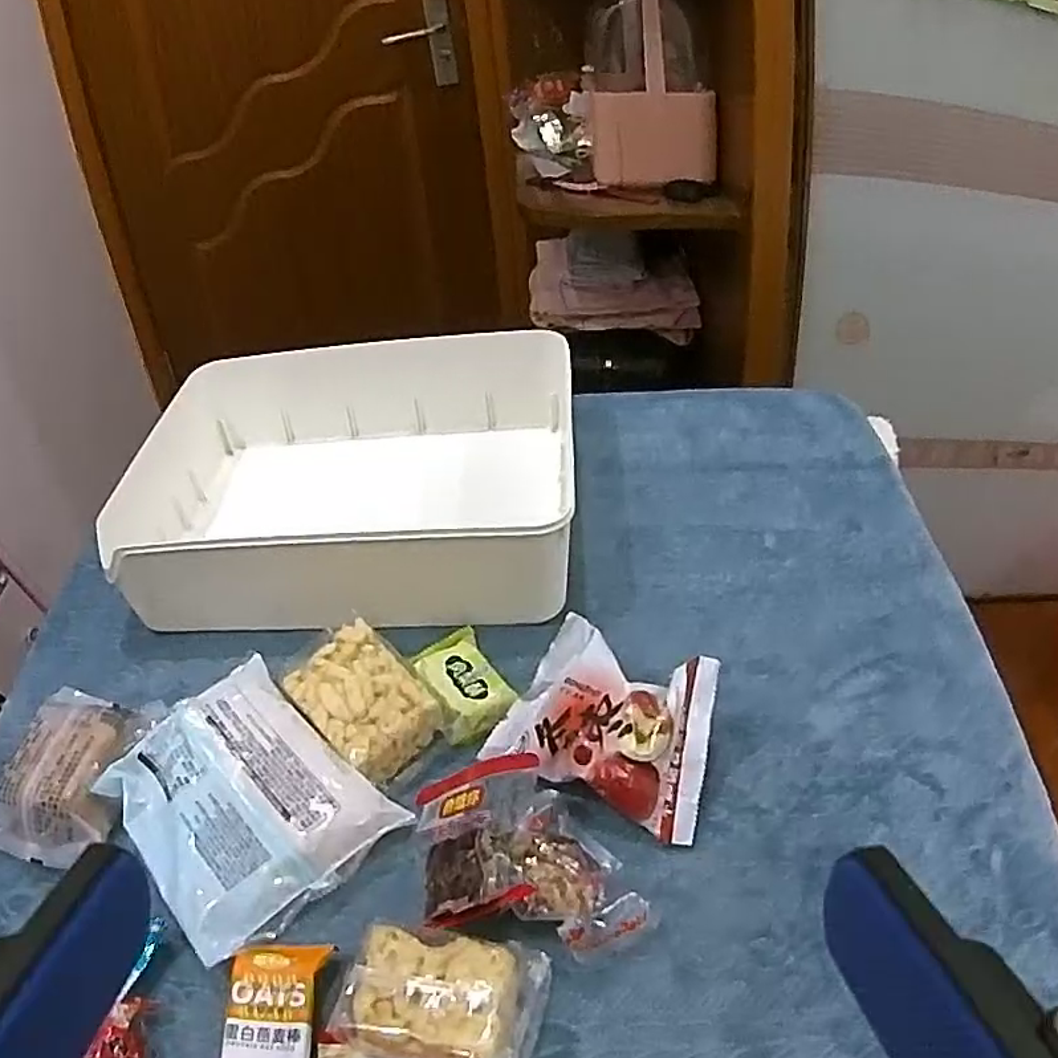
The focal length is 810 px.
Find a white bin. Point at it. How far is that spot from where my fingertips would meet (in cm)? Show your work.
Where the fingertips would meet: pixel (492, 839), depth ≈ 12.9 cm
White bin: pixel (385, 483), depth ≈ 63.1 cm
Forward = object depth − fingertip depth = 63.1 − 12.9 = 50.2 cm
Right of the fingertips ≈ -8.1 cm
Down from the fingertips ≈ -14.1 cm
Total distance = √(forward² + right² + down²) = √(50.2² + (-8.1)² + (-14.1)²) = 52.8 cm
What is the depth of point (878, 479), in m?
0.575
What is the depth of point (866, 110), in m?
0.771
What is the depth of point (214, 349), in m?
1.752
